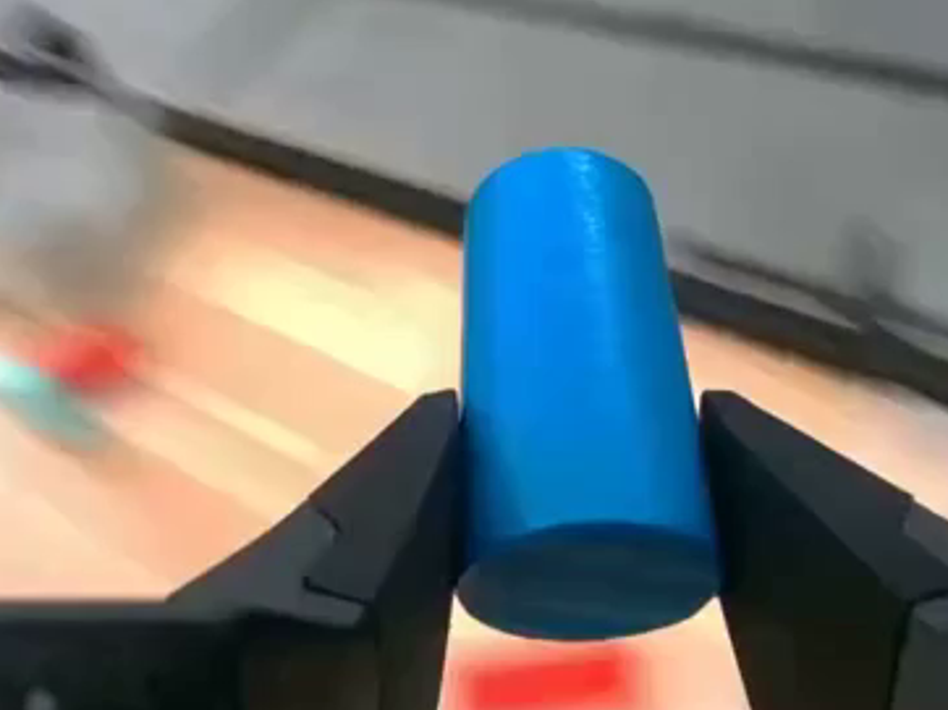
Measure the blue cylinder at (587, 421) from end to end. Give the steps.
Real size ≈ 6.5 cm
Endpoints: (587, 150), (587, 637)
Size in pixels = 637 - 150 = 487 px
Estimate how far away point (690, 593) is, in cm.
9.2
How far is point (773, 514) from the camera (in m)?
0.078
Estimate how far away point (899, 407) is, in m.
0.408
